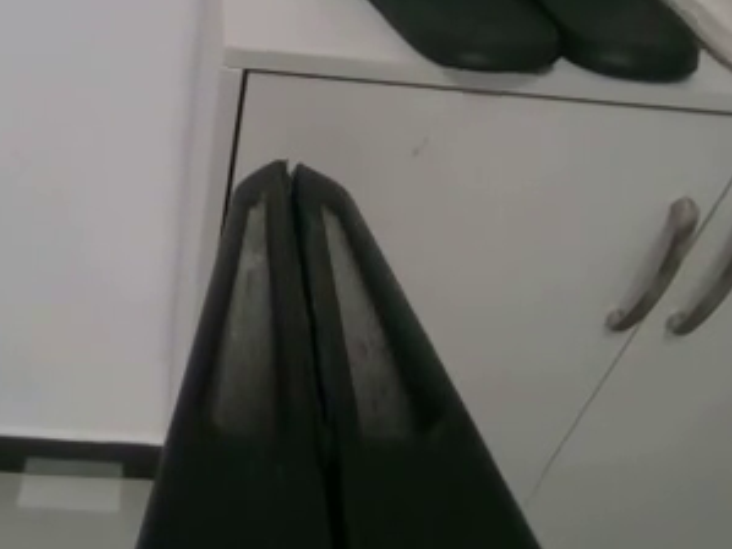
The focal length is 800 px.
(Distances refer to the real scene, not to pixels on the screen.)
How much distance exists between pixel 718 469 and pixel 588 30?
325mm

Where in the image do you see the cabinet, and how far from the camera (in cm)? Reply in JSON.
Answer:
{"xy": [424, 216], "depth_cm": 34.9}

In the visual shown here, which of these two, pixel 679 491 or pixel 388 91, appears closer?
pixel 388 91

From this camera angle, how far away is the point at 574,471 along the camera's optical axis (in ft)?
1.69

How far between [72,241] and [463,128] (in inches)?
16.52

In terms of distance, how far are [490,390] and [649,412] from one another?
0.323ft

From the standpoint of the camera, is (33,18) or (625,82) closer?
(625,82)

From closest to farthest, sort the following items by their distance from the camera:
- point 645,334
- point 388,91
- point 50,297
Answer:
point 388,91 < point 645,334 < point 50,297

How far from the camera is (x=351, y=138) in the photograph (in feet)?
1.02

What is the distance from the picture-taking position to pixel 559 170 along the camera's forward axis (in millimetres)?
347

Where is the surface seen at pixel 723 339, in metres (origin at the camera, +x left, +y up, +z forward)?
(-0.179, -0.032, 0.445)

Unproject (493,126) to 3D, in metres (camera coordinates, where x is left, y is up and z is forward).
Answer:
(-0.048, 0.059, 0.323)

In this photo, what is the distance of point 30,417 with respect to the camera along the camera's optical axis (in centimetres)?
77.7

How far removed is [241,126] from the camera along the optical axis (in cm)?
29.6

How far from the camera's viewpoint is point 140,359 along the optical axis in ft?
2.43

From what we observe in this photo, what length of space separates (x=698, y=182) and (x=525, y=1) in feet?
0.36

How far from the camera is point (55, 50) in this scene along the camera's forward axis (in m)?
0.52

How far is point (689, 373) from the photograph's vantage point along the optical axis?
461mm
